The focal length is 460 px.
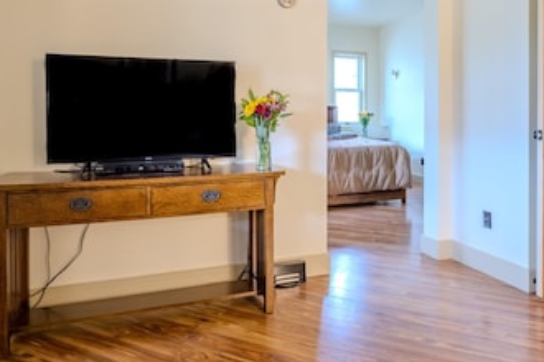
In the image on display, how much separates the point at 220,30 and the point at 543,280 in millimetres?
2354

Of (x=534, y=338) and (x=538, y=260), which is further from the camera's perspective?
(x=538, y=260)

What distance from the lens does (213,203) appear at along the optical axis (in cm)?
233

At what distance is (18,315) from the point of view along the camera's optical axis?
2.37m

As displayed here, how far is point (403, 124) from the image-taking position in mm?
7900

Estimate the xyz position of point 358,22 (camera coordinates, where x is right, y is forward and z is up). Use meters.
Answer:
(1.59, 7.98, 2.92)

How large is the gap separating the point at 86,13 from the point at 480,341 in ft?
8.41

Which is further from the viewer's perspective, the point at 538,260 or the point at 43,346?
the point at 538,260

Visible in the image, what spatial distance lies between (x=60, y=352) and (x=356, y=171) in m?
3.58

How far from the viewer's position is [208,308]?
8.60 ft

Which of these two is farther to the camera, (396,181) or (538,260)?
(396,181)

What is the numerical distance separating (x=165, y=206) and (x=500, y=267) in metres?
2.11

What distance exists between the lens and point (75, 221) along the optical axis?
211 cm

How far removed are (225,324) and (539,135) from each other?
78.6 inches

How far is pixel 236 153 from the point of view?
2.68 meters

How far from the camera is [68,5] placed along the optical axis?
2390 mm

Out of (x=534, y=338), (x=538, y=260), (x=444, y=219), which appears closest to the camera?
(x=534, y=338)

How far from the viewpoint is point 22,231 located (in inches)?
92.5

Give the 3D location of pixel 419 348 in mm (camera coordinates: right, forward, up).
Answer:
(665, 2124, -732)

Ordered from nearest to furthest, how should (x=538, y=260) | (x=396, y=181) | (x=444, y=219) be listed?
(x=538, y=260) → (x=444, y=219) → (x=396, y=181)

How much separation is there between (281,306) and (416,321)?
71 cm

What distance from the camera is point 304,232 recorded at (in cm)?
300

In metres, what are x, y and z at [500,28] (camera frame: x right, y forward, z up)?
(1.47, 2.77, 0.98)
